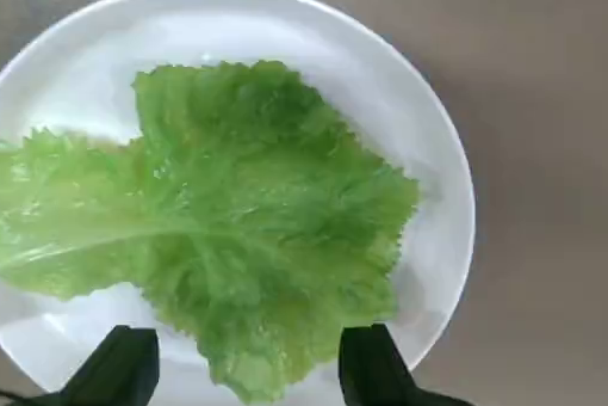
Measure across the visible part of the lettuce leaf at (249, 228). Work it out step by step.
True span ≈ 14.3 cm
Edges: (6, 147), (388, 274)
Span in pixels = sqrt((388 - 6)^2 + (274 - 147)^2) = 403 px
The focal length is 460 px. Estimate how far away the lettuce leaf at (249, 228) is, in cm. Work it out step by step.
Distance = focal length * true span / span in pixels = 460 * 14.3 / 403 = 16.3 cm
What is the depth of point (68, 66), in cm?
14.8
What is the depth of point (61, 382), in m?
0.18
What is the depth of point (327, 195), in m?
0.16
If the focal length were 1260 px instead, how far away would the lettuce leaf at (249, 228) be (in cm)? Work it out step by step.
Distance = focal length * true span / span in pixels = 1260 * 14.3 / 403 = 44.7 cm
